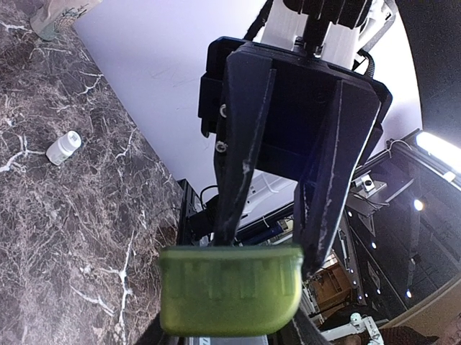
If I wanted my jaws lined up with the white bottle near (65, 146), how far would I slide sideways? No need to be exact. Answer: Left: 0.21 m
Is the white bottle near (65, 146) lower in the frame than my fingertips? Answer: No
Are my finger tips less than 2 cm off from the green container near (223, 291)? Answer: No
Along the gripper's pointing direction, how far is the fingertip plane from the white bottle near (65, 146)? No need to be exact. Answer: About 0.20 m
